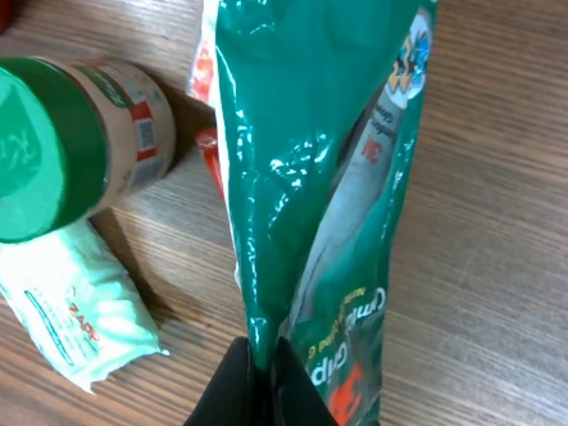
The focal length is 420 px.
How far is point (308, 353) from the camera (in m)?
0.101
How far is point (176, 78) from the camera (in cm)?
20.6
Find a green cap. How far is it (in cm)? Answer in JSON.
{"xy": [10, 139], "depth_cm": 14.1}
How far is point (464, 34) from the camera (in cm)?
16.8
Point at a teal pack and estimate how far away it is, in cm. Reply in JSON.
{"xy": [309, 76], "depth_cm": 8.1}
